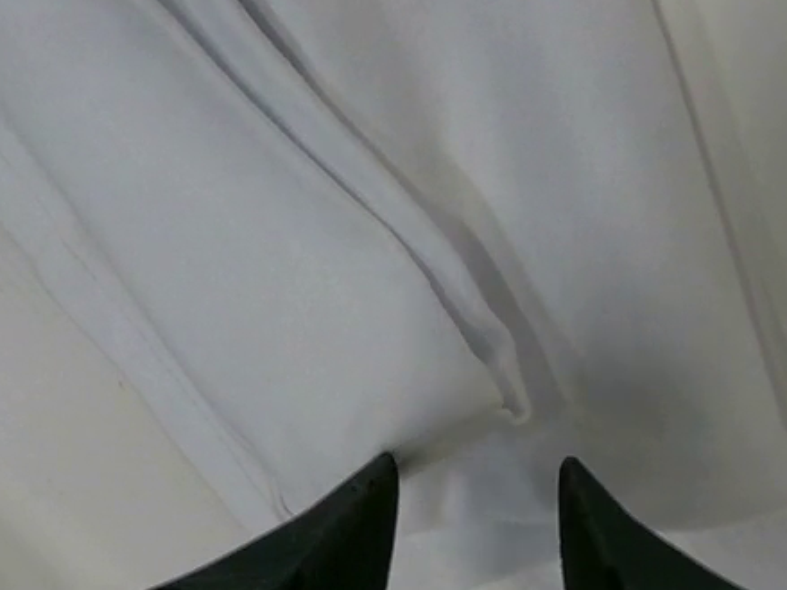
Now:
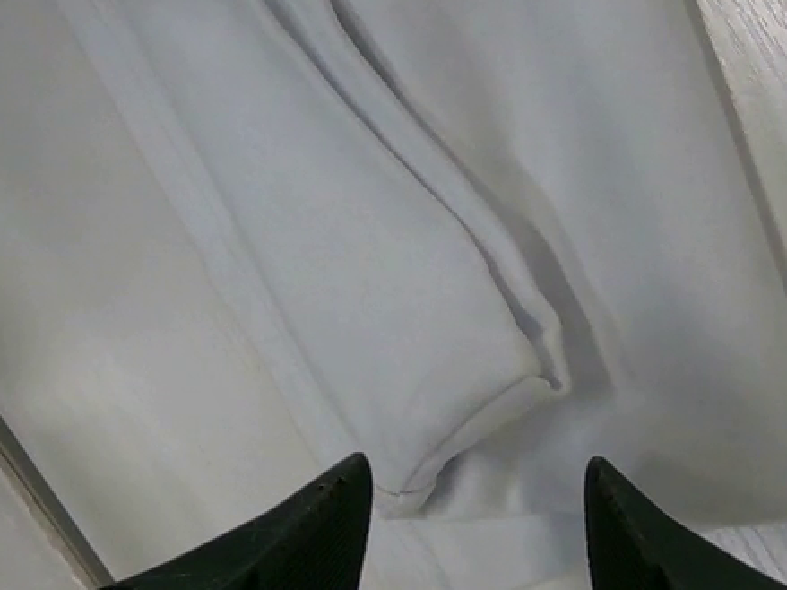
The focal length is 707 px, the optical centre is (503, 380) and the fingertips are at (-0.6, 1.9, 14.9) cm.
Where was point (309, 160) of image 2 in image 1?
[195, 159]
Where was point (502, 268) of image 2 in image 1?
[444, 282]
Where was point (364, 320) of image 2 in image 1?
[277, 343]
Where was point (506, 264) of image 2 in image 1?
[449, 278]
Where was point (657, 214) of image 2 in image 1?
[615, 222]
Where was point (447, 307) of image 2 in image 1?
[383, 329]
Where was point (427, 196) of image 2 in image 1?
[350, 202]
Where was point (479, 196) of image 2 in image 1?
[414, 202]
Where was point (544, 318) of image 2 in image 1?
[495, 337]
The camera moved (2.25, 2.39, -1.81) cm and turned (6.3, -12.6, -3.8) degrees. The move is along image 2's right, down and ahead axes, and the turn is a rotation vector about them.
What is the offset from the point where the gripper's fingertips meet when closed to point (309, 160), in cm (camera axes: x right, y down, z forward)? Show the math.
Same point in image 1: (195, 159)
Lens distortion: small
With the camera's turn undone = (195, 159) rotated by (-6.3, 12.6, 3.8) degrees = (383, 240)
Parallax in y = 240 - 160 = 80 px
Pixels from centre = 240 - 380 = -140 px
Depth = (focal length · move down - pixels from centre · move ahead) / parallax = (707 · 2.39 - (-140) · (-1.81)) / 80 = (1689.73 - 253.4) / 80 = 1436.33 / 80 = 18.0 cm
Right of the camera = (x - centre x) · depth / focal length = (309 - 503) · 18.0 / 707 = -4.9 cm
Down from the camera = (y - centre y) · depth / focal length = (160 - 380) · 18.0 / 707 = -5.6 cm
Offset = (right, down, depth) - fingertips = (-4.9, -5.6, 18.0) - (-0.6, 1.9, 14.9) = (-4.3, -7.5, 3.1) cm
Would closing now pinch that exact spot? no
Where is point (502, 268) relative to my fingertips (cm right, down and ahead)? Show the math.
Same point in image 1: (444, 282)
Lens distortion: small
With the camera's turn undone = (444, 282) rotated by (-6.3, 12.6, 3.8) degrees = (604, 362)
Parallax in x = 604 - 502 = 102 px
Pixels from centre = 604 - 503 = 101 px
Depth = (focal length · move right - pixels from centre · move ahead) / parallax = (707 · 2.25 - 101 · (-1.81)) / 102 = (1590.75 - (-182.81)) / 102 = 1773.56 / 102 = 17.4 cm
Right of the camera = (x - centre x) · depth / focal length = (502 - 503) · 17.4 / 707 = 0.0 cm
Down from the camera = (y - centre y) · depth / focal length = (268 - 380) · 17.4 / 707 = -2.8 cm
Offset = (right, down, depth) - fingertips = (0.0, -2.8, 17.4) - (-0.6, 1.9, 14.9) = (0.6, -4.7, 2.5) cm
Would closing now pinch that exact spot? no
